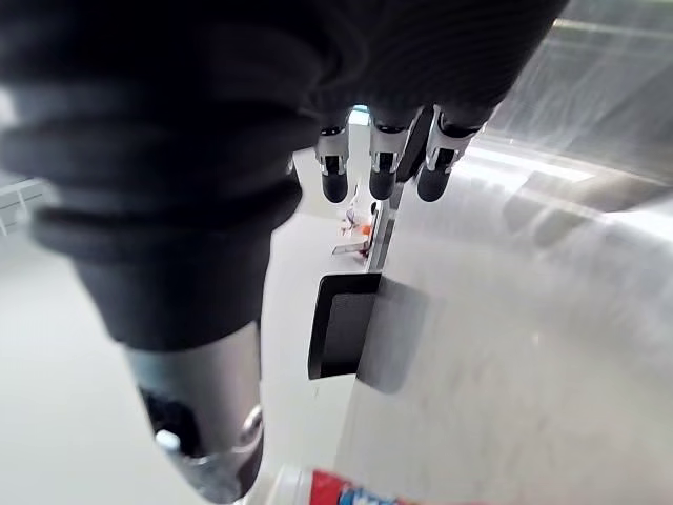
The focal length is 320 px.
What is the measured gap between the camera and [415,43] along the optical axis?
6.2 centimetres

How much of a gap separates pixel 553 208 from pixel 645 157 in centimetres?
5.0

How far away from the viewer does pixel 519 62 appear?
0.238 feet

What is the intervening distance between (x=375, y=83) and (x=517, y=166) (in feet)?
0.685

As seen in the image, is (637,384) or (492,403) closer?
(637,384)

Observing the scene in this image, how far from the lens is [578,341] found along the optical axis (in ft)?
0.519

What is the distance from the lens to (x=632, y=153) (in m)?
0.157

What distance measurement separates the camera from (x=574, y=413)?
0.153m

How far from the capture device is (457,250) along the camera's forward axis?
0.289 m

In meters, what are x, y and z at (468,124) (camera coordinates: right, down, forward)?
(0.051, -0.051, 0.115)

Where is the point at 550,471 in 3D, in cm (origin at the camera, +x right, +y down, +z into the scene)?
(11.3, 10.5, 15.9)

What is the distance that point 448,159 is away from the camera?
14.5 cm

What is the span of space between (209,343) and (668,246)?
180 millimetres

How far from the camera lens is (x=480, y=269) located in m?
0.253

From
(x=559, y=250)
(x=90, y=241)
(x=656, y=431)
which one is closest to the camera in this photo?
(x=90, y=241)

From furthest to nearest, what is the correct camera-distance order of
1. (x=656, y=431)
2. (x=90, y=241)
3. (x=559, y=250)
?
(x=559, y=250), (x=656, y=431), (x=90, y=241)

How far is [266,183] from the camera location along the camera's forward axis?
5.6 cm

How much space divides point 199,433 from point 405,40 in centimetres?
9.3

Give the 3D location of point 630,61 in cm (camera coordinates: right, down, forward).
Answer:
(16.0, -10.8, 16.3)

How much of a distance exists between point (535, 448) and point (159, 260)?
0.208 meters

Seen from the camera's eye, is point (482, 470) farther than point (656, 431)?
Yes

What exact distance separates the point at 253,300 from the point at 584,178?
0.206 meters

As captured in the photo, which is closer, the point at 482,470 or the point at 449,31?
the point at 449,31
